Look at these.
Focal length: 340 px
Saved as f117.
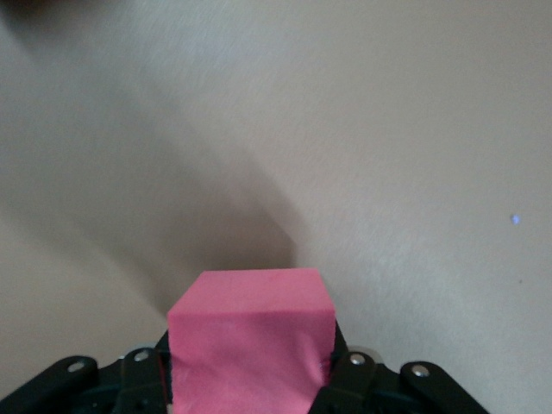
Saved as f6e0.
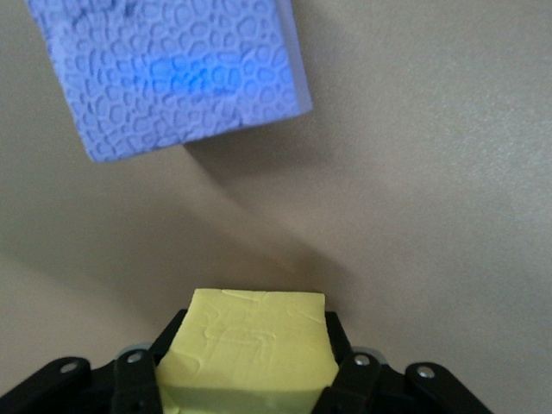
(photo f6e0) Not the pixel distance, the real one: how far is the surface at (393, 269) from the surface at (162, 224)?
4.3 inches
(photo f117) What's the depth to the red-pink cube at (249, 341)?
4.5 inches
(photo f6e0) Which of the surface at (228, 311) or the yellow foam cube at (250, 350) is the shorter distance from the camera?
the yellow foam cube at (250, 350)
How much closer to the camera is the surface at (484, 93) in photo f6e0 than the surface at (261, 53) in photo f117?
1.9 inches
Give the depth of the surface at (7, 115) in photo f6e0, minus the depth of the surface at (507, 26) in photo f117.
-0.9 inches
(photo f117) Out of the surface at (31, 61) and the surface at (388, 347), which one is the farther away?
the surface at (388, 347)
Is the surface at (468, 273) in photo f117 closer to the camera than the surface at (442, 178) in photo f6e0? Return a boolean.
false
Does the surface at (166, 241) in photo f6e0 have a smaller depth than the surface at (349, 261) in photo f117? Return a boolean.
true
